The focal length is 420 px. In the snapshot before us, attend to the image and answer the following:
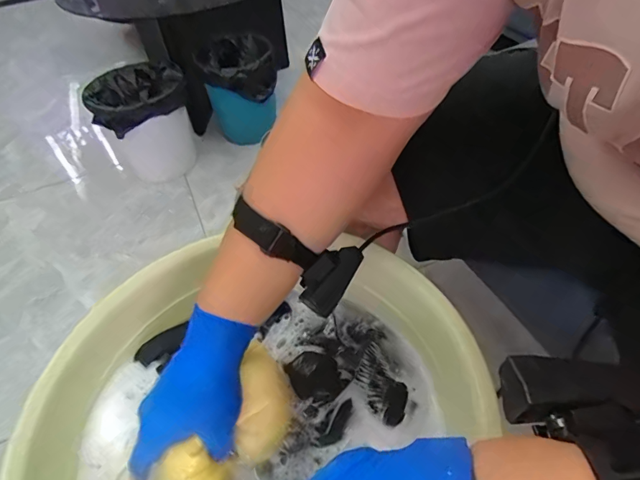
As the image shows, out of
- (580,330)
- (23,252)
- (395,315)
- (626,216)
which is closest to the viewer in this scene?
(626,216)

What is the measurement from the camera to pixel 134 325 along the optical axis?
481 millimetres

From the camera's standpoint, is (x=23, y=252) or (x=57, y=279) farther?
(x=23, y=252)

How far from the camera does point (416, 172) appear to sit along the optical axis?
0.483 m

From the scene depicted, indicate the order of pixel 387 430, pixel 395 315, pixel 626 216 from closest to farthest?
pixel 626 216 < pixel 387 430 < pixel 395 315

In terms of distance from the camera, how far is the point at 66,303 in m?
1.118

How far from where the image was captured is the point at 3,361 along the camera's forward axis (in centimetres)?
101.4

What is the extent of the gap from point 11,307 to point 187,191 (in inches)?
23.28

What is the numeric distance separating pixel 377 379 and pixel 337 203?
0.199 metres

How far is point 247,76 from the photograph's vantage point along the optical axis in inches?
52.82

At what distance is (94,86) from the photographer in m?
1.503

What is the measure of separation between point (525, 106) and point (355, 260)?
25.7cm

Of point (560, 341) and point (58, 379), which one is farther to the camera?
point (560, 341)

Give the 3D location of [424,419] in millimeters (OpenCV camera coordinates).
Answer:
(103, 177, 413)

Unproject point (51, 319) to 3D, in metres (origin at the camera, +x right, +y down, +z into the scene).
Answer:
(-0.688, 0.204, 1.087)

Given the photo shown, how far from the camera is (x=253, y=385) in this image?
41.1 centimetres

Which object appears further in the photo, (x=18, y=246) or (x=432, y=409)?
(x=18, y=246)

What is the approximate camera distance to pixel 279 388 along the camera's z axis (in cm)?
42.3

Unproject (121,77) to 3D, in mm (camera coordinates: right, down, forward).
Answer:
(-719, -588, 1535)

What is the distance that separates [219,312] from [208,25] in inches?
56.87

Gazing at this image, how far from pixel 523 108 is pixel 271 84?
3.689 ft

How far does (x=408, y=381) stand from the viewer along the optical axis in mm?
447

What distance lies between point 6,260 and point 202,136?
2.606 feet
